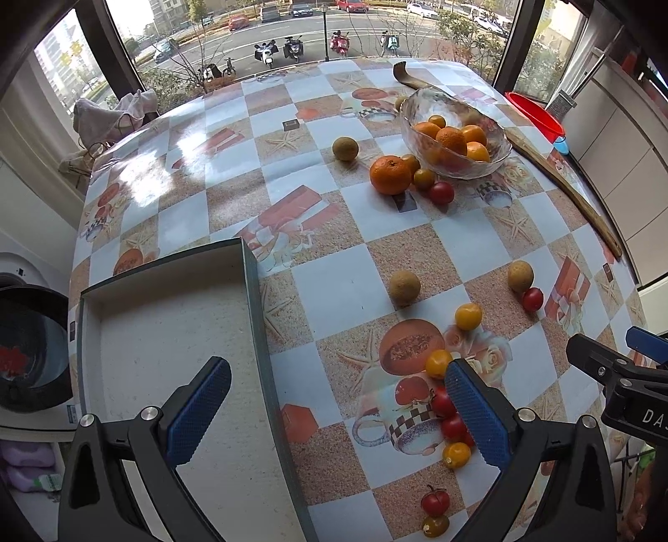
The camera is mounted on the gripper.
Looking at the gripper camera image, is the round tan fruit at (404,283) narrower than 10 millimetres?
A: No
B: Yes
A

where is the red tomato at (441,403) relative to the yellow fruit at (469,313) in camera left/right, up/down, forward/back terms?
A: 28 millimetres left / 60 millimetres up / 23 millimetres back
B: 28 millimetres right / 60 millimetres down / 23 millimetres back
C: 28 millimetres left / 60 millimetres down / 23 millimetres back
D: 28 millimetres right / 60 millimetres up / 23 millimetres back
C

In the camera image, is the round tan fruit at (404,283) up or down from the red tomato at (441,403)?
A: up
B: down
A

